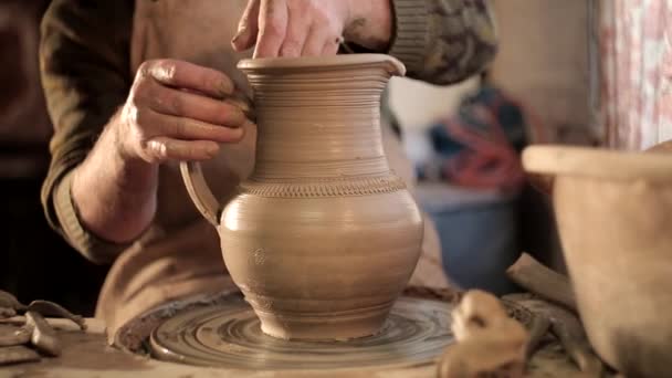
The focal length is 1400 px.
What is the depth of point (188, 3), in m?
1.669
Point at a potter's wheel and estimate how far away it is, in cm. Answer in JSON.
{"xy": [270, 353], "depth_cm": 124.4}
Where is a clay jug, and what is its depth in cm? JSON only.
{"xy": [318, 200], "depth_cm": 124.1}
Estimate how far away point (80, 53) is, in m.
1.750
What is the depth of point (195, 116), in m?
1.322
